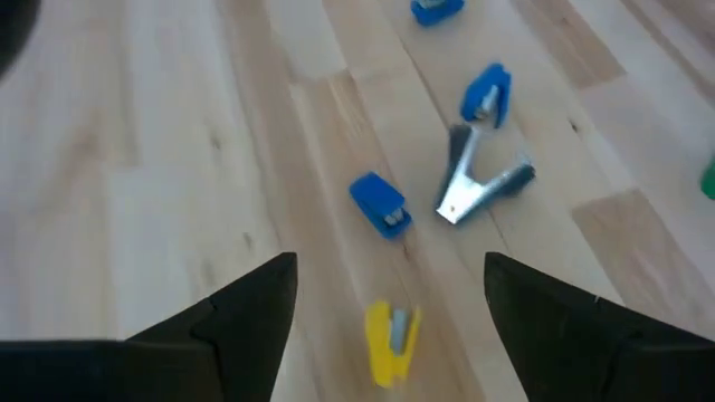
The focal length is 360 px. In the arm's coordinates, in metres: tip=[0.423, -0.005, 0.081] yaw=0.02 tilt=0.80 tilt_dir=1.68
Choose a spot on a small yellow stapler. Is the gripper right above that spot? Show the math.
Small yellow stapler: at (391, 325)
Where the gripper would land: (395, 309)
Offset right in the picture ≈ -0.002 m
Offset up in the picture ≈ -0.008 m
Picture right, in the arm's axes = (cos(yaw), sin(yaw)) = (cos(0.02), sin(0.02)) = (1.000, 0.020)
Picture up, in the arm's axes = (-sin(yaw), cos(yaw)) = (-0.020, 1.000)
Move = offset right · picture right + offset up · picture up = -0.002 · (1.000, 0.020) + (-0.008) · (-0.020, 1.000) = (-0.002, -0.008) m
Target = tip + move = (0.423, -0.005) + (-0.002, -0.008) = (0.421, -0.013) m
Distance to move = √((-0.002)² + (-0.008)²) = 0.008 m
Lined up (within 0.02 m)? 0.008 < 0.02, so yes
